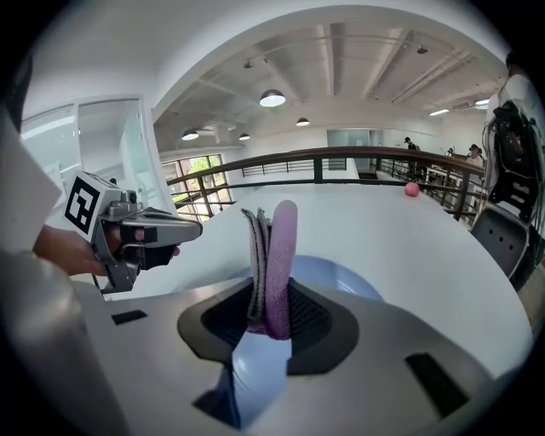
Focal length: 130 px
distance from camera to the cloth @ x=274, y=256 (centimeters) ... 10
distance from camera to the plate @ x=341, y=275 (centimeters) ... 18
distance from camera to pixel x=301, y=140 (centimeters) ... 552
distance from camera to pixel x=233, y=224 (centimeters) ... 47
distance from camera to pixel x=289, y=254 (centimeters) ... 10
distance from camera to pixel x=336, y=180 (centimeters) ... 85
